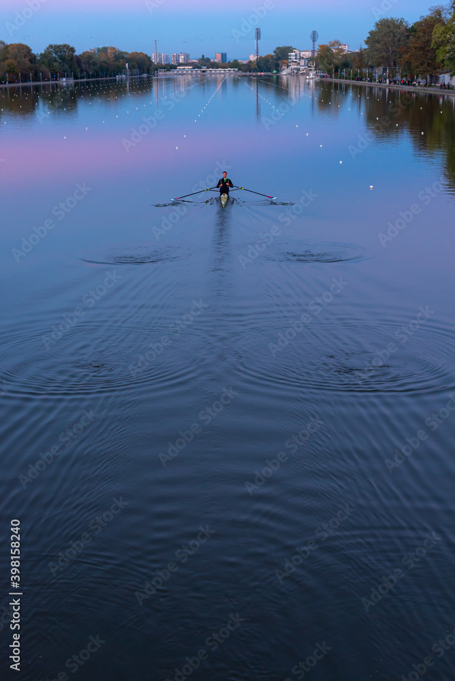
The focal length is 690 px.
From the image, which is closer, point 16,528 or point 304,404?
point 16,528

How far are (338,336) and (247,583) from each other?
31.3ft

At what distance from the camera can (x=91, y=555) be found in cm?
994

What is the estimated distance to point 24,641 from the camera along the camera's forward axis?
8.52m

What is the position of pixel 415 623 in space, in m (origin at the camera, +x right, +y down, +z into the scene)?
(2.37, 3.57, 8.77)

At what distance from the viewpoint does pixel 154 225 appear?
99.9 feet

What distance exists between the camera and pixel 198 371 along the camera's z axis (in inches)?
625

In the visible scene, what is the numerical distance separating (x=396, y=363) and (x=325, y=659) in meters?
8.96

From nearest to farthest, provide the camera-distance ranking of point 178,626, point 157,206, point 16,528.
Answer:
point 178,626 → point 16,528 → point 157,206

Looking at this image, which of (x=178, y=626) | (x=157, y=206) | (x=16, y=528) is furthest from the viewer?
(x=157, y=206)

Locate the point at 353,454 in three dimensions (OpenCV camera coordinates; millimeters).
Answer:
(2282, 2060, 12531)

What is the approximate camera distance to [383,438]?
42.9 feet

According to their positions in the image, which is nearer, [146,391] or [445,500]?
[445,500]

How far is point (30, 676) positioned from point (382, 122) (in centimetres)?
7911

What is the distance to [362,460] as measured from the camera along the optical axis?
487 inches

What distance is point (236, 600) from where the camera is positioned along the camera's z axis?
9.01m

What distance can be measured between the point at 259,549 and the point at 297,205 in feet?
88.5

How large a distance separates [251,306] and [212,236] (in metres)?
9.06

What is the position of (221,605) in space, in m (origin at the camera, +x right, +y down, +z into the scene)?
(-0.07, 3.41, 8.95)

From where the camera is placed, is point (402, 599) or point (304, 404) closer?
point (402, 599)

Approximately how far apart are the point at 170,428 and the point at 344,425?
3396 mm

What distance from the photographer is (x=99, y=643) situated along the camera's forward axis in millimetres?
8492

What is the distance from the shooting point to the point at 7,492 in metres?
11.4
